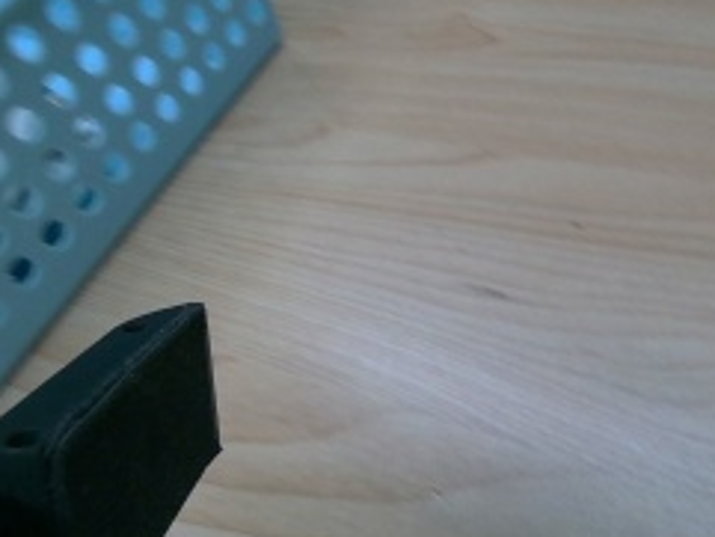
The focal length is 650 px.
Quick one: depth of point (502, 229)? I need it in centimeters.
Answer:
Somewhere near 19.6 centimeters.
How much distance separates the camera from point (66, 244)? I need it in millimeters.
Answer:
It's 215 millimeters away.
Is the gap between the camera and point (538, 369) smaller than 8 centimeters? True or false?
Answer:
False.
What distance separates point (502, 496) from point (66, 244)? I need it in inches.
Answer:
They're about 6.1 inches apart.
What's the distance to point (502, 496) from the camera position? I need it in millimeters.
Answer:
Its depth is about 148 millimeters.
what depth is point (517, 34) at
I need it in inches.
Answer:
10.0 inches, roughly.
